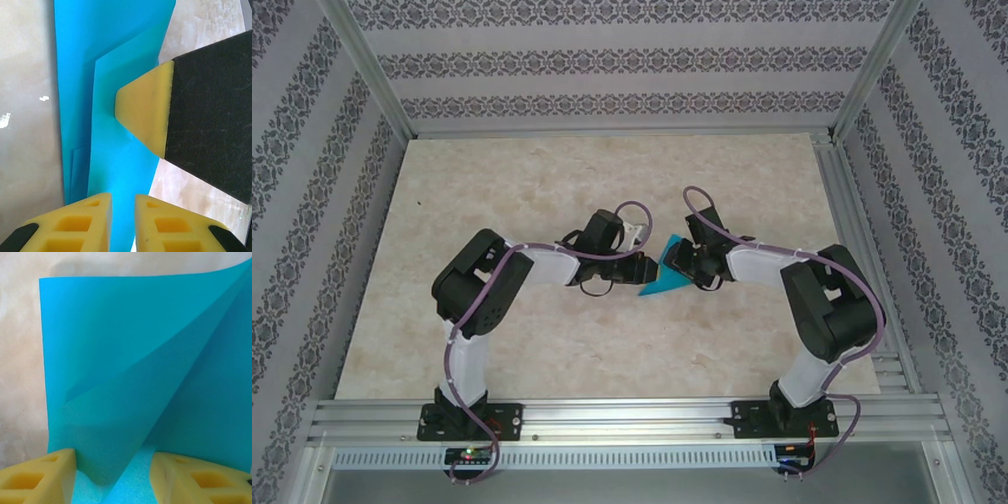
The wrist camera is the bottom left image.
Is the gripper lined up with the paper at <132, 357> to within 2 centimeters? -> No.
